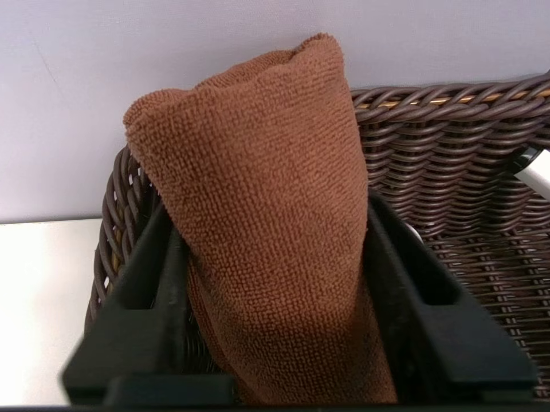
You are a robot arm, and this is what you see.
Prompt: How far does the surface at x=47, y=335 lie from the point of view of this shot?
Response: ~213 mm

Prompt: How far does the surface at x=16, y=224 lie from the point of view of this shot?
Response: ~246 mm

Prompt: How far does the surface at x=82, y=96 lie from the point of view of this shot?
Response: ~150 mm

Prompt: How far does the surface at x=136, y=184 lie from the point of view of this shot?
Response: ~138 mm

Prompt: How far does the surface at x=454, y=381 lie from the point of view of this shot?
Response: ~65 mm

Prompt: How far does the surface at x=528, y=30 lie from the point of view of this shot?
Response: ~140 mm

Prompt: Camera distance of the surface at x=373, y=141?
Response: ~162 mm

